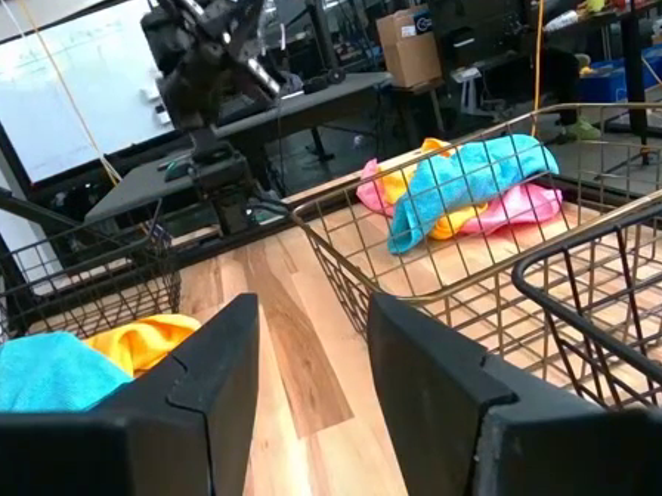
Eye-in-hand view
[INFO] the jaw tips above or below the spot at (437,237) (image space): below
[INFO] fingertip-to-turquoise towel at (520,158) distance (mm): 442
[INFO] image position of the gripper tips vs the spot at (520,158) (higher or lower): lower
